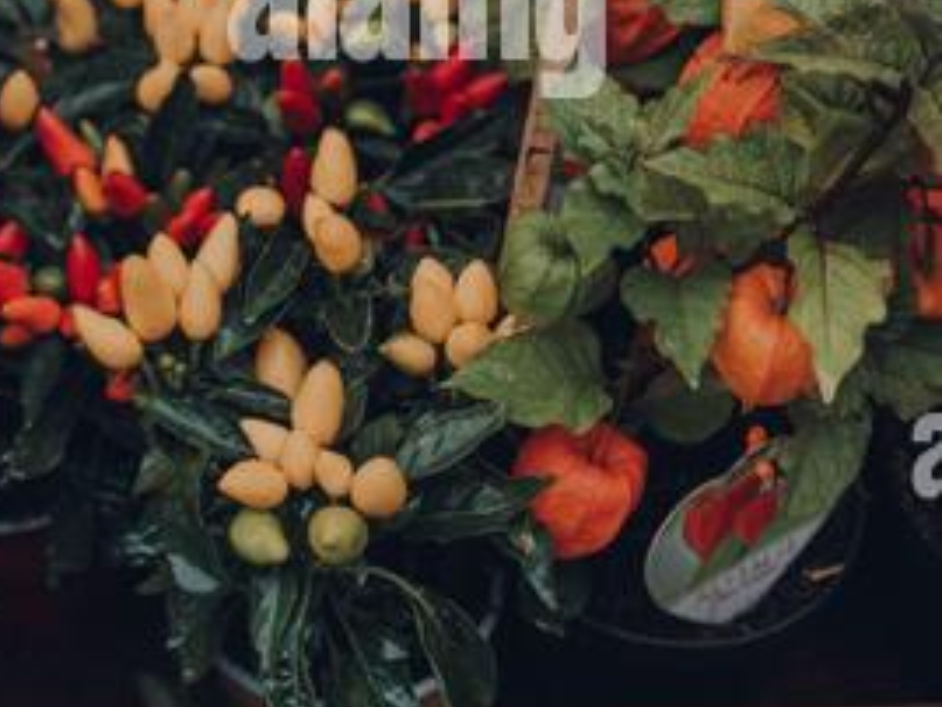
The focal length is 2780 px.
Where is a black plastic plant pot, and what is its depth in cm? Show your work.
Location: (674, 645)
Opposite edges: (523, 691), (863, 533)
Size in the image = √((863 − 523)² + (691 − 533)²) = 375 px
True size ≈ 13.2 cm
Depth = focal length × true size ÷ size in the image = 2780 × 13.2 ÷ 375 = 97.9 cm
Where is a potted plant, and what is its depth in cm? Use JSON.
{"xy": [278, 295], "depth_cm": 91.5}
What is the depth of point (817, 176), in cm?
84.2
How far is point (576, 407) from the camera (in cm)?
88.0
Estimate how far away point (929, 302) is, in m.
0.88
